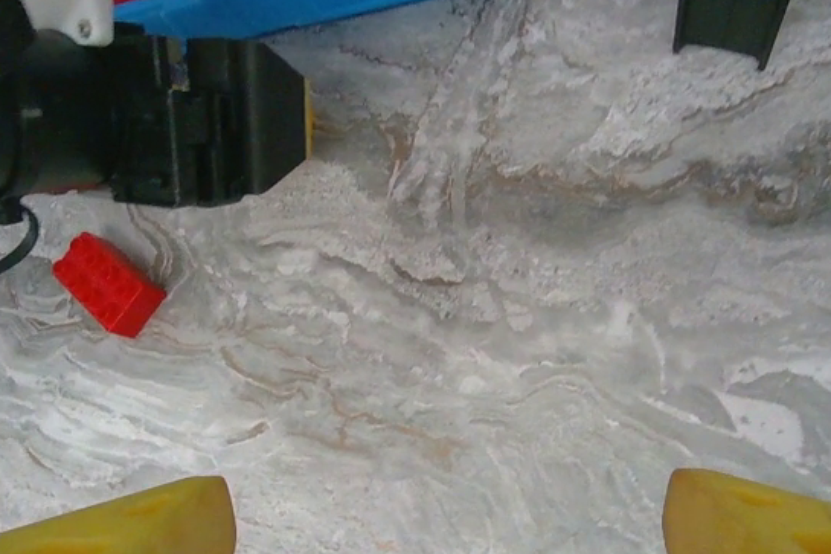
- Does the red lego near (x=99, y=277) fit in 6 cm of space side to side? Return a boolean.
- true
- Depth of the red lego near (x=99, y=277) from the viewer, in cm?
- 33.0 cm
